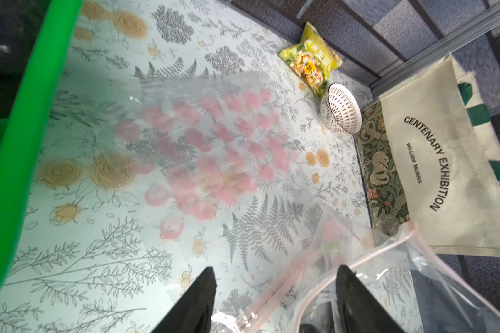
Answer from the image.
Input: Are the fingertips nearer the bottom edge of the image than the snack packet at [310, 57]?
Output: yes
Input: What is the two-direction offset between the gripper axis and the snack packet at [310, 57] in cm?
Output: 8.0 cm to the right; 8.4 cm up
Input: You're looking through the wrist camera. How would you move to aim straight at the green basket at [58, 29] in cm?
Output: 15.7 cm to the left; 10.4 cm up
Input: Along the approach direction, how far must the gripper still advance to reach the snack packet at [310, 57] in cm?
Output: ~41.4 cm
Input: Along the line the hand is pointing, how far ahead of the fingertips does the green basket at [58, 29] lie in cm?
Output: ~10.8 cm
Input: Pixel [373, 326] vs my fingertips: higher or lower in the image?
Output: lower
